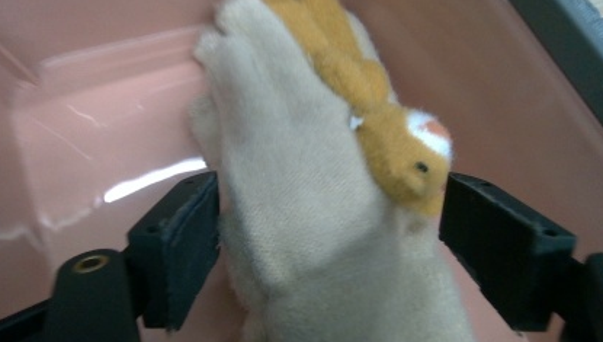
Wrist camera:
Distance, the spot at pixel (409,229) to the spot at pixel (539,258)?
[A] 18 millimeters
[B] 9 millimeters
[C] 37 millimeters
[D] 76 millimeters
C
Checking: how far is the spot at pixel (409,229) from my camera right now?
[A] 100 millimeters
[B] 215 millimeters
A
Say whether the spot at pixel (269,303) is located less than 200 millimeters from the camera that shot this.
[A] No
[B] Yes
B
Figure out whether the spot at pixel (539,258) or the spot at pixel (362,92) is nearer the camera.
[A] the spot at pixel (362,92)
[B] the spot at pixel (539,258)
B
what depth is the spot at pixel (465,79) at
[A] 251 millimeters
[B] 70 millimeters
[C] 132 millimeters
C
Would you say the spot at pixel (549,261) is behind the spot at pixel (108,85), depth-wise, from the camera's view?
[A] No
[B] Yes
A
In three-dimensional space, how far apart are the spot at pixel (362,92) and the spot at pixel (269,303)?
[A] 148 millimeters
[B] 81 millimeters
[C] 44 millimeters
B
